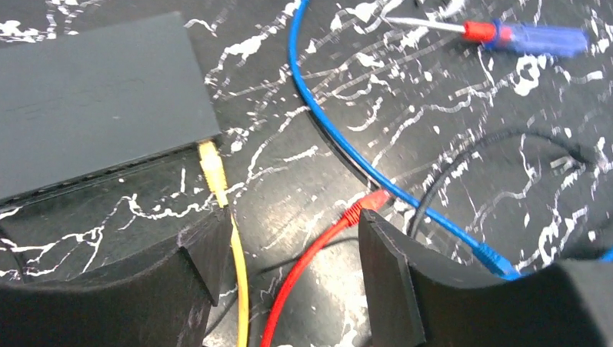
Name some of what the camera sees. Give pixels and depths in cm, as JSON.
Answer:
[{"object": "worktop", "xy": [308, 165], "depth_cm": 25.2}]

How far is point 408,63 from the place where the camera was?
286mm

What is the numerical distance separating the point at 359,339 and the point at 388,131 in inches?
6.13

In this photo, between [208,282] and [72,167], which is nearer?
[208,282]

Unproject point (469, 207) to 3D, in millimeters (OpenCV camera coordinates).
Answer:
(129, 27, 261)

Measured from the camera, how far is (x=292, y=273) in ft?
0.724

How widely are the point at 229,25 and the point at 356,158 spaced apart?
0.492 feet

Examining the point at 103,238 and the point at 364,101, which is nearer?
the point at 103,238

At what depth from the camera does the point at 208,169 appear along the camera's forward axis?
224 millimetres

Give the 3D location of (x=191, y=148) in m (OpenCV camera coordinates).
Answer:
(-0.083, -0.018, 0.241)

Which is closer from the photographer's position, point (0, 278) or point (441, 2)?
point (0, 278)

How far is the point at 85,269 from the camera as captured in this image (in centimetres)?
21.5

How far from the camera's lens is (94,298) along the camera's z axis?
0.178 feet

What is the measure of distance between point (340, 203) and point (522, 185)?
15.6 cm

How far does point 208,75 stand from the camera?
0.259m

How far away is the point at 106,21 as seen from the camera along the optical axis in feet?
0.848

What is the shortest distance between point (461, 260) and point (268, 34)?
0.235 m

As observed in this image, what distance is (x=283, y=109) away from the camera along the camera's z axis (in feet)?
0.853
